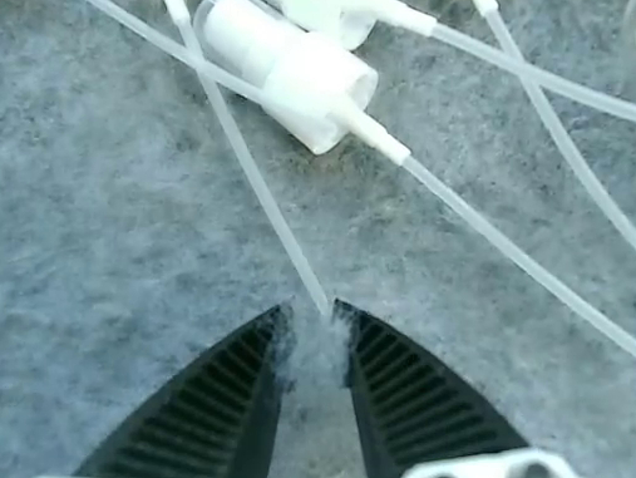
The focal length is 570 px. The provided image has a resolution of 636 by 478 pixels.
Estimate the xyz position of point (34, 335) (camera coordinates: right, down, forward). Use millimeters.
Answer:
(-68, 23, 138)

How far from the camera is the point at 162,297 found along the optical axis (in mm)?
137

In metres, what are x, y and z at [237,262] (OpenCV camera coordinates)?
(-0.019, 0.006, 0.136)

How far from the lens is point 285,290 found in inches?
5.31

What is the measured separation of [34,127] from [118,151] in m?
0.02

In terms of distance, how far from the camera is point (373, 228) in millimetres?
135

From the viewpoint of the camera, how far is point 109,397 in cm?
13.5

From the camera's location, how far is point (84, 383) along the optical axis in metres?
0.14

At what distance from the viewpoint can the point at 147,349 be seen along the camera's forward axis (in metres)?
0.14

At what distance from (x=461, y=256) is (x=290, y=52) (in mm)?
61

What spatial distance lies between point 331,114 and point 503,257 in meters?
0.05

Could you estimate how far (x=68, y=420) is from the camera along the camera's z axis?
0.443ft

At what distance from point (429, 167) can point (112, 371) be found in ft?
0.29

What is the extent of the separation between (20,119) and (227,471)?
0.349 ft

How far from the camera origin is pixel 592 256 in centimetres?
13.1

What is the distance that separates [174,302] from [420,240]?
60 mm

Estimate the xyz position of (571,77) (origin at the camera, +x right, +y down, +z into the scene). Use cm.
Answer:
(6.1, -3.9, 13.6)

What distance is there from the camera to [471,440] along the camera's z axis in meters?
0.09
